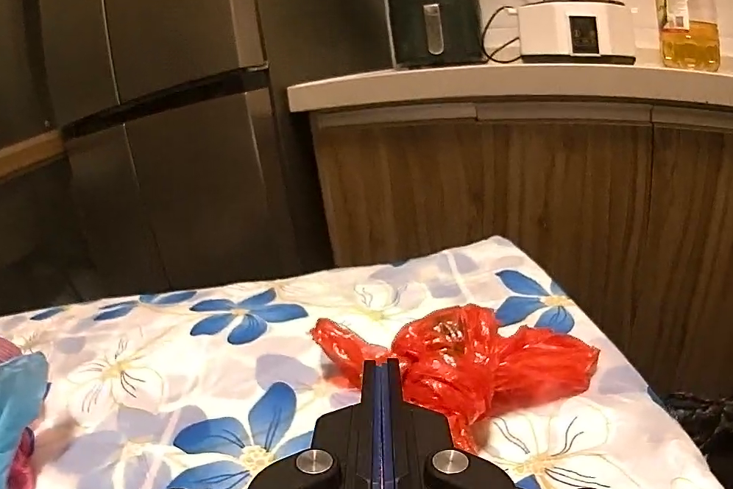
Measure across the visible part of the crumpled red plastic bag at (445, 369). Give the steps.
Physical span ≈ 14.1 cm
Opposite edges: (314, 326), (548, 403)
Span in pixels = √((548 − 314)² + (403 − 326)²) = 246 px
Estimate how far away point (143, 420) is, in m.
0.23
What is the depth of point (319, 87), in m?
0.76
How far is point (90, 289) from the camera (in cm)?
118.2
